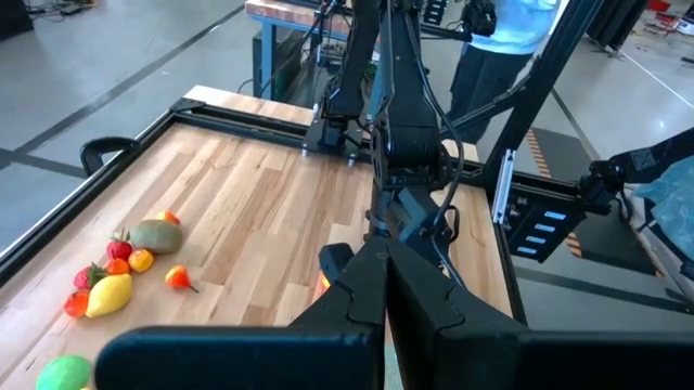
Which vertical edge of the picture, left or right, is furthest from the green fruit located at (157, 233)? Right
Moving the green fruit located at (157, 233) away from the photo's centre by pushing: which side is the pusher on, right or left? Right
